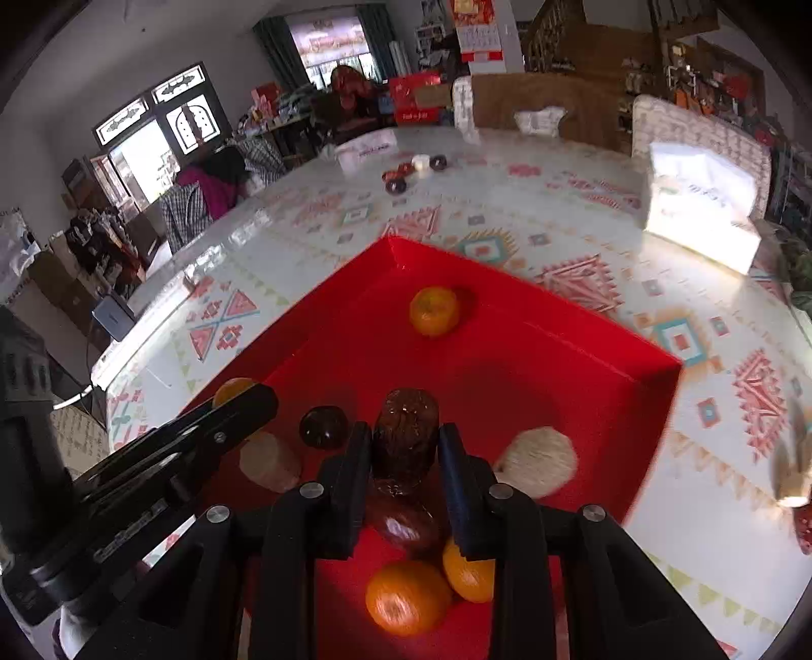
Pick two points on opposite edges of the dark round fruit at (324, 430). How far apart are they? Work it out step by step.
Actual size ≈ 2.5 cm
Endpoints: (324, 405), (324, 451)
Size in the image = 451 − 405 = 46 px
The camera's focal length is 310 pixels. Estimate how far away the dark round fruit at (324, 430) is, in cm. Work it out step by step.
Distance from the camera = focal length × actual size / size in the image = 310 × 2.5 / 46 = 16.8 cm
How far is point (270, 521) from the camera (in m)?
0.064
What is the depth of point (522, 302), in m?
0.183
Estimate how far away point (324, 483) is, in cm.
8.2
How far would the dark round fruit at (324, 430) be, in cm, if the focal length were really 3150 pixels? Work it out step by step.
Distance from the camera = focal length × actual size / size in the image = 3150 × 2.5 / 46 = 171.2 cm
